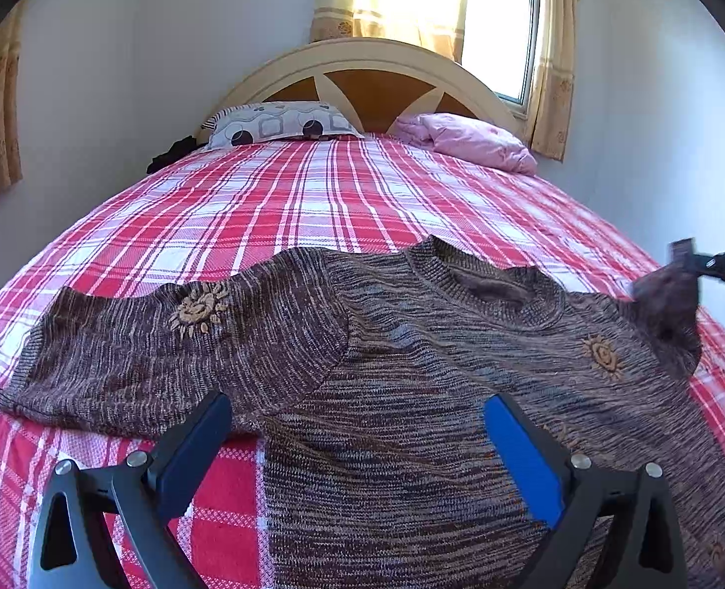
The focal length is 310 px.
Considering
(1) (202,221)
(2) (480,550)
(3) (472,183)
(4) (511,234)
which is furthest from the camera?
(3) (472,183)

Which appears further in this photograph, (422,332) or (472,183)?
(472,183)

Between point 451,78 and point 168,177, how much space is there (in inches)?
55.27

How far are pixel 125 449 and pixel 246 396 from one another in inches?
3.38

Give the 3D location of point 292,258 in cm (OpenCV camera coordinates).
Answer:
(-6.4, -3.3, 27.5)

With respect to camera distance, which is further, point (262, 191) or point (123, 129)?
point (123, 129)

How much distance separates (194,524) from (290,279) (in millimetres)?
198

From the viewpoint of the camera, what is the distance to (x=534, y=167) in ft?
3.778

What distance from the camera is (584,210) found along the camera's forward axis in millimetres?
826

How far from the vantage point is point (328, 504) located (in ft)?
0.394

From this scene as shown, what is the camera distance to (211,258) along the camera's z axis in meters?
0.295

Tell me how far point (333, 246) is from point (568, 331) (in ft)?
0.848

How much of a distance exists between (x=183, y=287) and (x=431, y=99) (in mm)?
1569

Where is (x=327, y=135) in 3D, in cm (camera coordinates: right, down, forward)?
(-13.1, -61.7, 107.5)

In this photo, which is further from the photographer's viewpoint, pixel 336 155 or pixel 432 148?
pixel 432 148

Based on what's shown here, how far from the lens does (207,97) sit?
121.9cm

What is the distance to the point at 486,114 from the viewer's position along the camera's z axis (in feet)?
4.460

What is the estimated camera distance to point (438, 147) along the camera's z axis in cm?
106.2

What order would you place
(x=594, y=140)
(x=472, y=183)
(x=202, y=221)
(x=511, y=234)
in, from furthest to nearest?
(x=594, y=140), (x=472, y=183), (x=511, y=234), (x=202, y=221)

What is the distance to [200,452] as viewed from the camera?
76 millimetres

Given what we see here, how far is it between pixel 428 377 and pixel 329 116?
3.825 ft

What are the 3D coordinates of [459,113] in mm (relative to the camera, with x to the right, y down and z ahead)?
(512, -958, 1366)

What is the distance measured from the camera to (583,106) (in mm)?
1263
